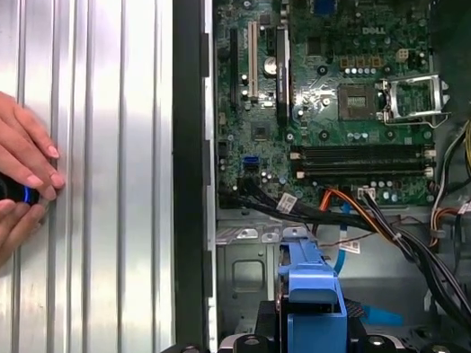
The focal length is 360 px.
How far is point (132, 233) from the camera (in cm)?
41.5
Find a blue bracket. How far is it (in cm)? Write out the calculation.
Pixel: (315, 334)
Edge pixels: (286, 318), (346, 313)
Size in the image = √((346 − 286)² + (318 − 313)²) = 60 px
True size ≈ 2.1 cm
Depth = focal length × true size / size in the image = 360 × 2.1 / 60 = 12.6 cm
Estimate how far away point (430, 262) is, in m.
0.323
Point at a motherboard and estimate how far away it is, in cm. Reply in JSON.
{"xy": [307, 65], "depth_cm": 41.1}
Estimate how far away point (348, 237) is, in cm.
35.9
